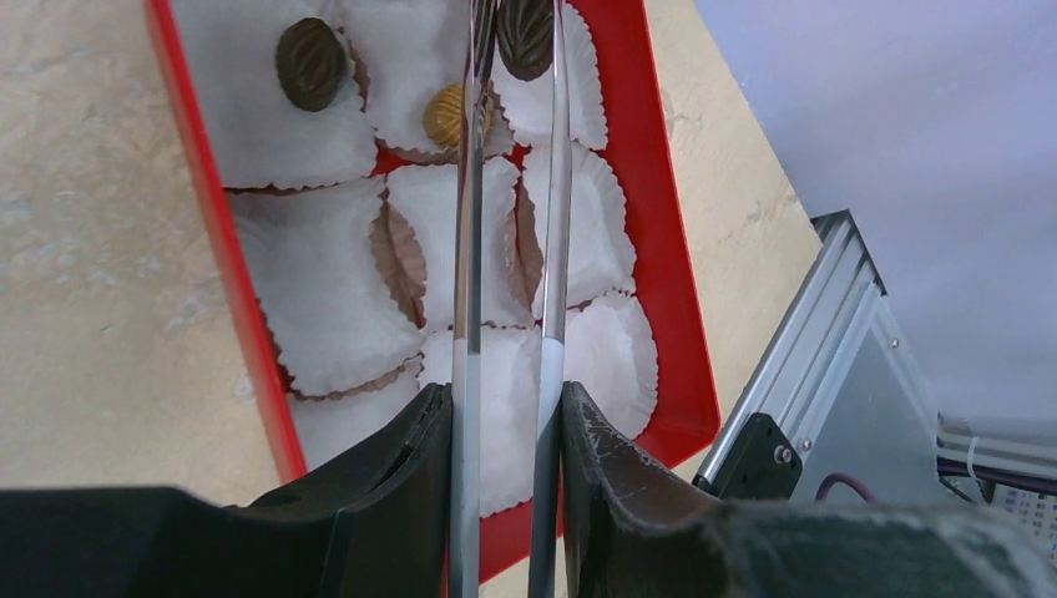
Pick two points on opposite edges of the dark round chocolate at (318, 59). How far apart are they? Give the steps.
True span ≈ 3.1 cm
Edges: (280, 85), (341, 44)
Span in the image = √((341 - 280)² + (85 - 44)²) = 73 px
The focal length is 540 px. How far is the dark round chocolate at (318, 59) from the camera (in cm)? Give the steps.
Depth = focal length · true span / span in the image = 540 · 3.1 / 73 = 22.9 cm
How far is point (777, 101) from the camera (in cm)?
42.3
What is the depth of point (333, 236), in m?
0.223
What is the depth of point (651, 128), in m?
0.266
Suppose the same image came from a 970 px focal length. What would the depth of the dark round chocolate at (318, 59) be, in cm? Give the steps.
Depth = focal length · true span / span in the image = 970 · 3.1 / 73 = 41.2 cm
